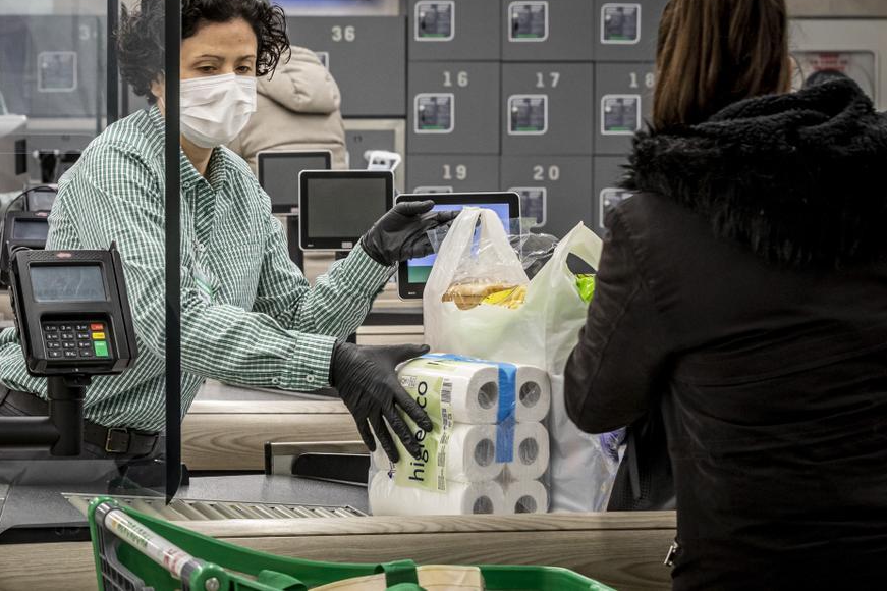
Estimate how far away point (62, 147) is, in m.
3.80
